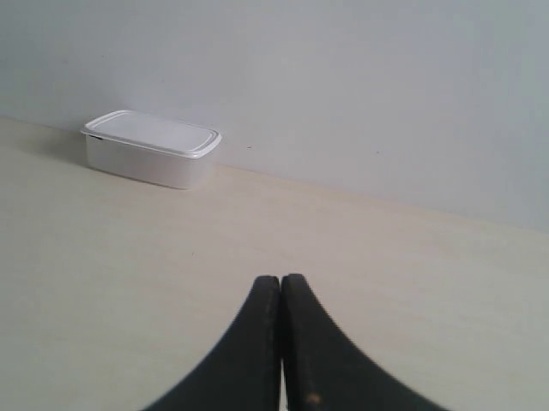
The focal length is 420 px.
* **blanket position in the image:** Blanket not visible.
